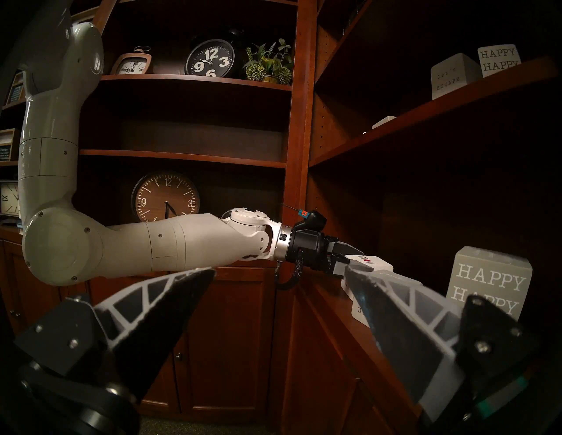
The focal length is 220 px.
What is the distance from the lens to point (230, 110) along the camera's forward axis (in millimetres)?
829

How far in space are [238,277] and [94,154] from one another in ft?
1.964

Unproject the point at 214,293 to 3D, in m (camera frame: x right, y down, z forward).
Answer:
(-0.206, 0.261, 0.678)

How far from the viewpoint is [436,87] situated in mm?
326

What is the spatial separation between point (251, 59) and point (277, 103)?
192mm

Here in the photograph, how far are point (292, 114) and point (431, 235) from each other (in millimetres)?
521

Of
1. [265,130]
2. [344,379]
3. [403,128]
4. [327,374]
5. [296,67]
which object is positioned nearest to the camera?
[403,128]

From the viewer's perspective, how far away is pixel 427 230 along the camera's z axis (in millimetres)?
508

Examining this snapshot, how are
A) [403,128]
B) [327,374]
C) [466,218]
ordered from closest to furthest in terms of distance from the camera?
[403,128] → [327,374] → [466,218]

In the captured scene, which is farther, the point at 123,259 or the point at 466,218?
the point at 466,218

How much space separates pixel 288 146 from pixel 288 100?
19.4 centimetres

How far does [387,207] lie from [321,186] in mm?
234

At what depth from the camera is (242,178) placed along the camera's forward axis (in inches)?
33.56

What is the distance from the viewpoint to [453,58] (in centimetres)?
28.1

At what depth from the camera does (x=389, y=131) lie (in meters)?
0.265

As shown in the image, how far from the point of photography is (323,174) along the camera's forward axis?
65.7 cm

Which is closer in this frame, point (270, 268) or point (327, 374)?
point (327, 374)

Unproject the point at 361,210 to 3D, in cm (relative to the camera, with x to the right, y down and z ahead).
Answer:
(27.5, -1.0, 69.3)

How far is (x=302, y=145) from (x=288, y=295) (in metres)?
0.464

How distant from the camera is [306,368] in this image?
18.52 inches

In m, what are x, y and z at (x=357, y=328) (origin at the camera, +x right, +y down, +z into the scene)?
(0.121, 0.175, 0.308)

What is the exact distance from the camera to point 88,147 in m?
0.634

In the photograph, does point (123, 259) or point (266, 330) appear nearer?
point (123, 259)
